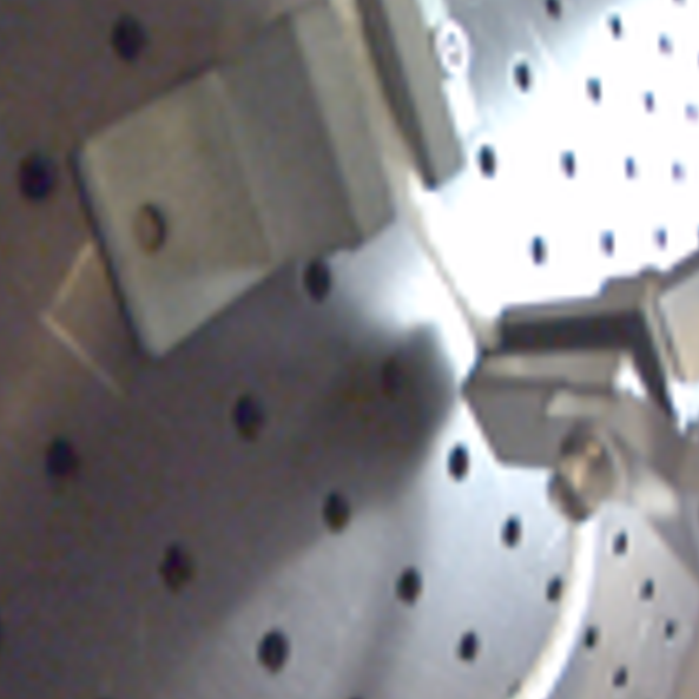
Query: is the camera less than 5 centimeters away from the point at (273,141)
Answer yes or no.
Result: No.
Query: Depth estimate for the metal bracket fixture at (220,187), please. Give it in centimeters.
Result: 11.9 centimeters.
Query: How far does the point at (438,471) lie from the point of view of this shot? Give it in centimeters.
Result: 15.6 centimeters.
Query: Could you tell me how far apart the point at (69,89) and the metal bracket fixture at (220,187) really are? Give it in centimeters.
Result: 3.0 centimeters.
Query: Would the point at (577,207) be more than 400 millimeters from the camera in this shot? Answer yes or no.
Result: No.
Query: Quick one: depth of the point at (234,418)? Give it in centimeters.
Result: 13.6 centimeters.
